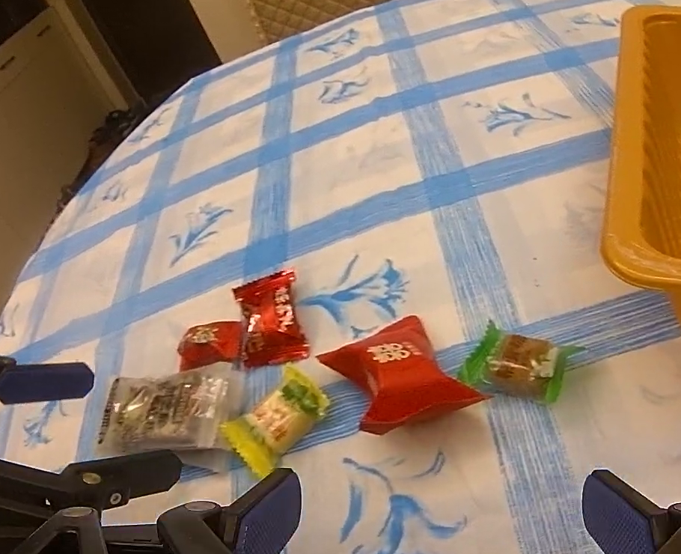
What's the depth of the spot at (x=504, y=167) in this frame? 11.9 in
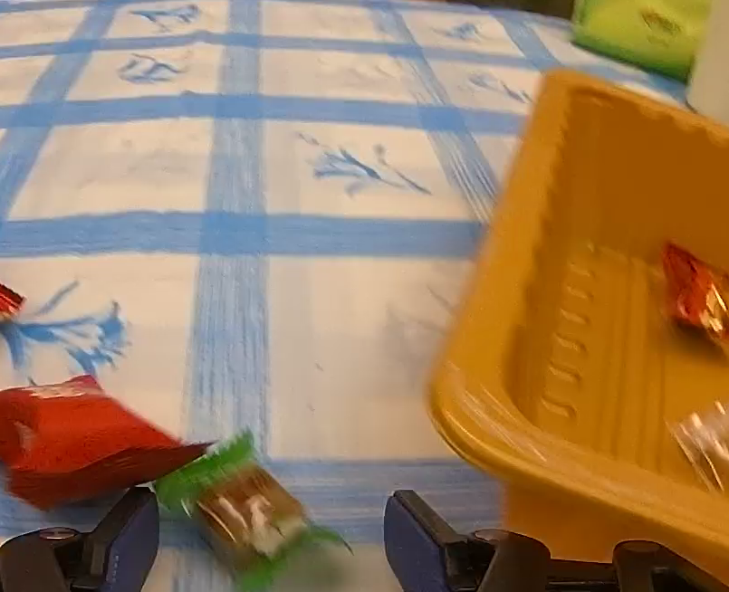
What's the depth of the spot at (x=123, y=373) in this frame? 7.8 in
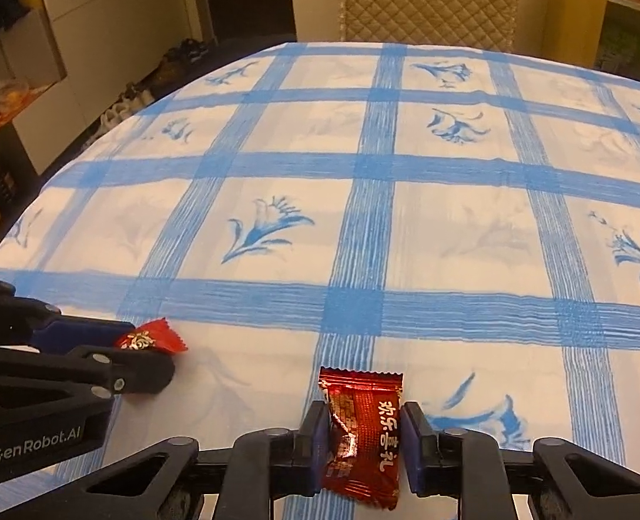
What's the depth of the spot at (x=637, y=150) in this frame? 11.4 in
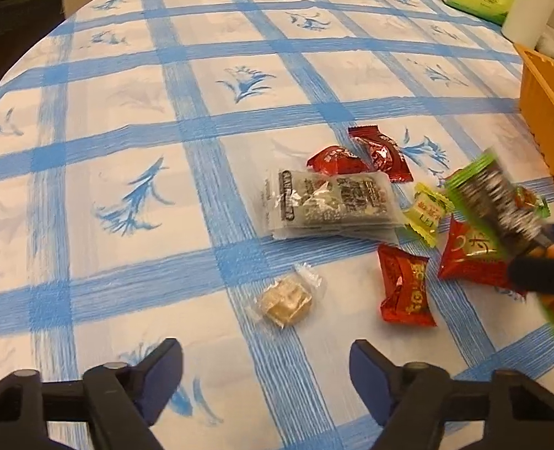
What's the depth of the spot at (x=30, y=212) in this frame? 9.2 in
